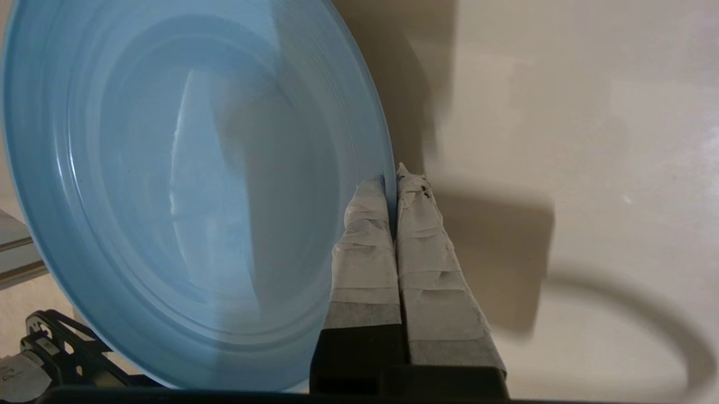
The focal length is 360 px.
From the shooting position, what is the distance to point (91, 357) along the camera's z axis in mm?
454

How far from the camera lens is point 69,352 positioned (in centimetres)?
46.3

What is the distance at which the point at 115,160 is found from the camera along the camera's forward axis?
208mm

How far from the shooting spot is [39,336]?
471 mm
